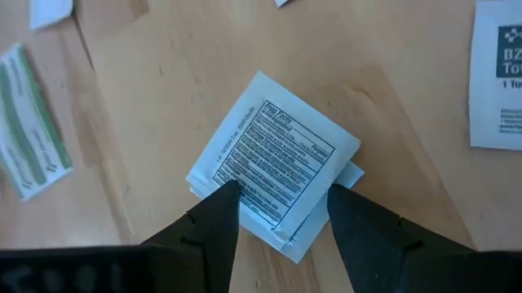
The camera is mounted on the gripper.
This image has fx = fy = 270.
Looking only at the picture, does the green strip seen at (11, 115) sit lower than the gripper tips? no
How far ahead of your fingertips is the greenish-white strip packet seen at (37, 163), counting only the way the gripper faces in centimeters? 4.1
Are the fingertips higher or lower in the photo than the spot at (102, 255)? higher
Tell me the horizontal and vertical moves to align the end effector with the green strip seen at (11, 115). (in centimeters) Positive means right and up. -16.1, 2.1
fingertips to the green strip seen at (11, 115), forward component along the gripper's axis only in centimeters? 5.7
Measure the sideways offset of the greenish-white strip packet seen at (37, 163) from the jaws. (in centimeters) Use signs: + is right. -14.0
